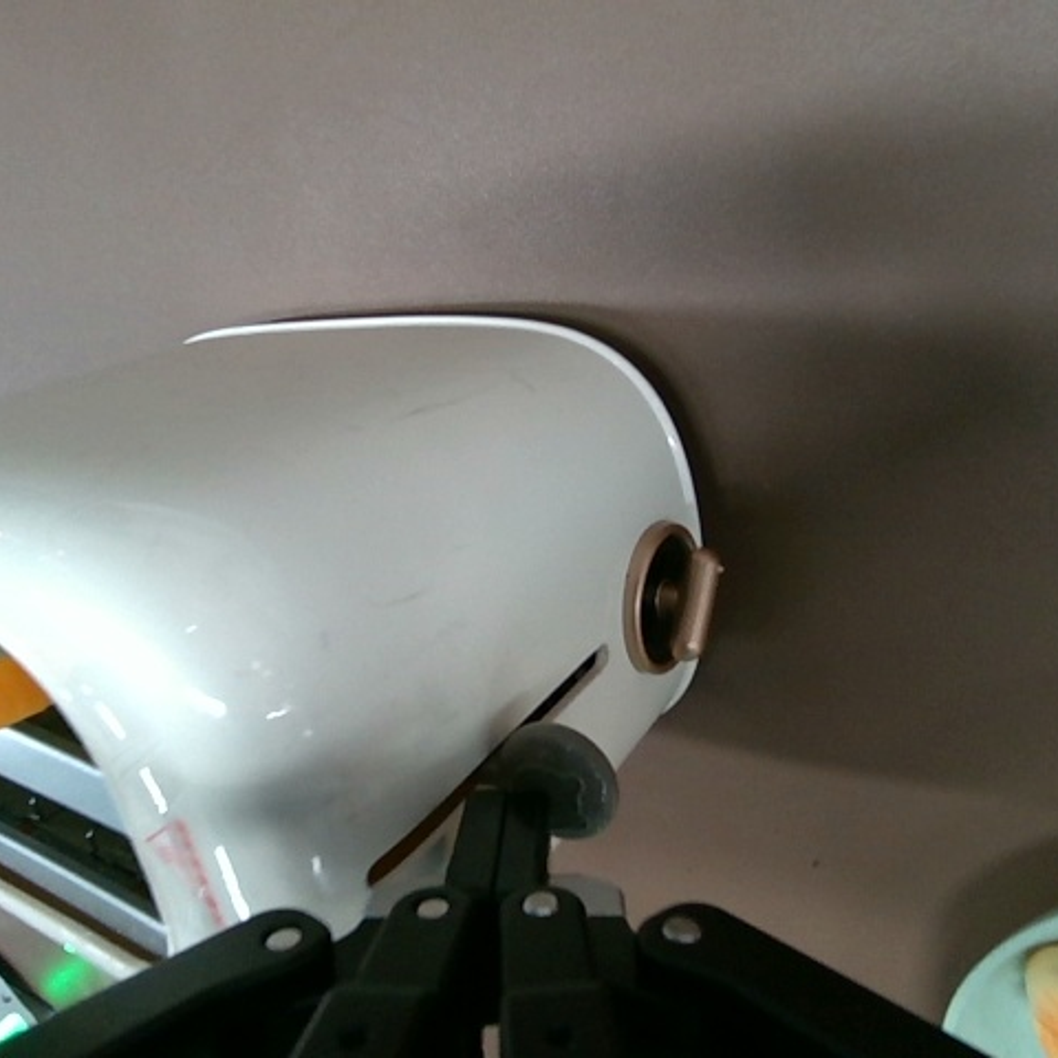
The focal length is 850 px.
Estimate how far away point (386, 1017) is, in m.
0.08
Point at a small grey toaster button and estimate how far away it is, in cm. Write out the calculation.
Location: (560, 776)
Opposite edges: (506, 744), (611, 812)
Apparent span = sqrt((611 - 506)**2 + (812 - 744)**2) = 125 px
Physical span ~ 2.3 cm
Depth = focal length * physical span / apparent span = 850 * 2.3 / 125 = 15.6 cm
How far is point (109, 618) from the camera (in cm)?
13.2
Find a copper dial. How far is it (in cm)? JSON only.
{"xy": [668, 598], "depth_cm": 21.6}
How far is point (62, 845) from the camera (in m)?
0.21
